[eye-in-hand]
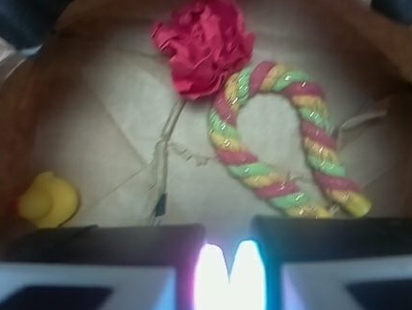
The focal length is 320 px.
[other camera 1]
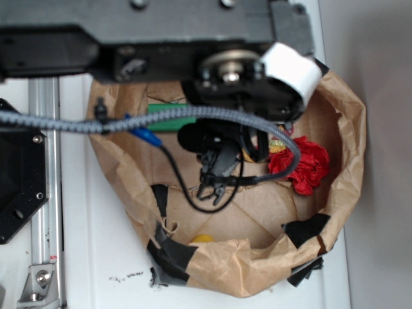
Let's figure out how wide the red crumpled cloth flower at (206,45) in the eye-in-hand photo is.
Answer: ~4.7cm
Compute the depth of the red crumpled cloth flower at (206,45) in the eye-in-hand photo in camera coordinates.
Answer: ~16.3cm
